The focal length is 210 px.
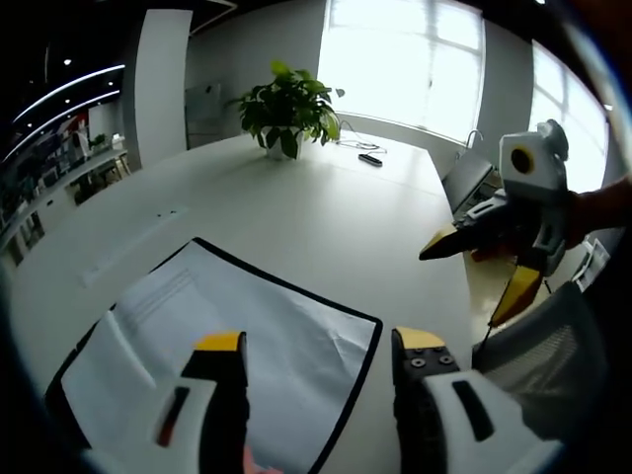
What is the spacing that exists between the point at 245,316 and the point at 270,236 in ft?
0.525

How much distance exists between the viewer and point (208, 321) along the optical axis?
0.191m

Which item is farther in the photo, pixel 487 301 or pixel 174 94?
pixel 174 94

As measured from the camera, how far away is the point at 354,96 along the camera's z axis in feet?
6.057

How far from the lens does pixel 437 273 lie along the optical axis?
29.8 centimetres

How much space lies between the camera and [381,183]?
0.598 m

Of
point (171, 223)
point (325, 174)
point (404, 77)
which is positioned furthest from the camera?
point (404, 77)

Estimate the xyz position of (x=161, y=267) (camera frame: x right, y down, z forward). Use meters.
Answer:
(-0.233, 0.044, 0.242)

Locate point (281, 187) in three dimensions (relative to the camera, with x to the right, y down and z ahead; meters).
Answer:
(-0.092, -0.126, 0.508)

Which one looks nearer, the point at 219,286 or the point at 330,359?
the point at 330,359

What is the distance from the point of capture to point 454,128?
1.618 m

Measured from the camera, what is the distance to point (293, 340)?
0.187 metres

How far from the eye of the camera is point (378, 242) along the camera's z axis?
1.159 feet

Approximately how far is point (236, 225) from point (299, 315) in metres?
0.220

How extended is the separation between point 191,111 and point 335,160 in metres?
3.154

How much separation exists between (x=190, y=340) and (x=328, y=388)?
145mm

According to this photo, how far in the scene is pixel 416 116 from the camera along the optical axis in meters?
1.728
